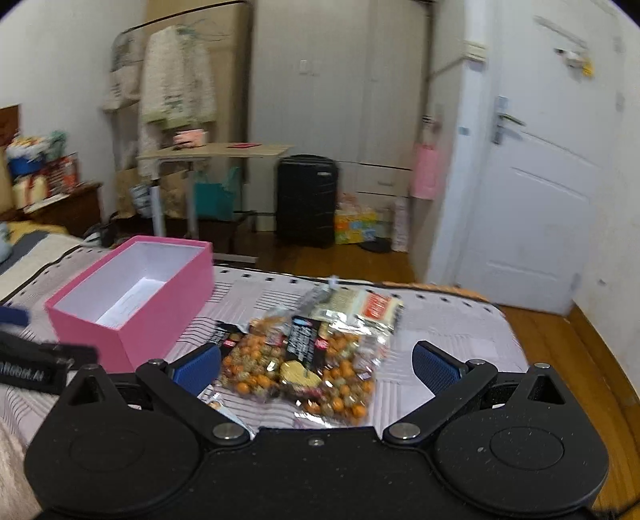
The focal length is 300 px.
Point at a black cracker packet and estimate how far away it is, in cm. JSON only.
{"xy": [307, 347], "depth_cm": 39.4}
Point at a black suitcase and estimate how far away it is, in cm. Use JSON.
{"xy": [307, 179], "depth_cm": 159.9}
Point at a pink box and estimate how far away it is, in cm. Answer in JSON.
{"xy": [107, 300], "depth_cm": 51.0}
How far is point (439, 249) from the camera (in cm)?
135.4
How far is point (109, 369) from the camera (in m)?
0.363
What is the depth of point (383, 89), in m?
1.511
